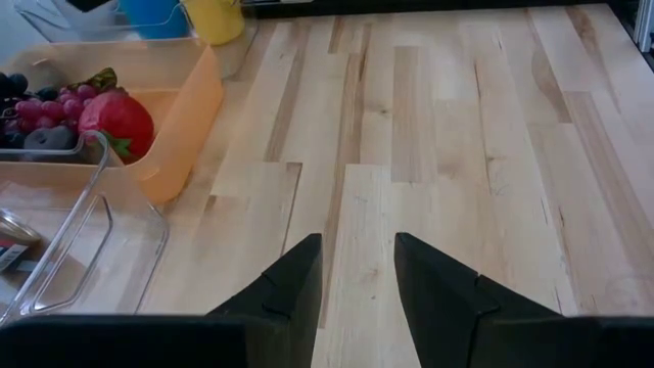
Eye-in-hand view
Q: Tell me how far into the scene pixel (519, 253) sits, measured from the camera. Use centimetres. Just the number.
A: 25.9
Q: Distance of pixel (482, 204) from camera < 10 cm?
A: no
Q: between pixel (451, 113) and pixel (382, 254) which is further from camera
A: pixel (451, 113)
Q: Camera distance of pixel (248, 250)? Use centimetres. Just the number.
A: 28.7
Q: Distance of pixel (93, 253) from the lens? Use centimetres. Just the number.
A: 30.3
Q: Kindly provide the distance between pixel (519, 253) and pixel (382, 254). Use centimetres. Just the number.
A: 10.7
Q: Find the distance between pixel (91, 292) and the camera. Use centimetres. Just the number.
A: 28.1
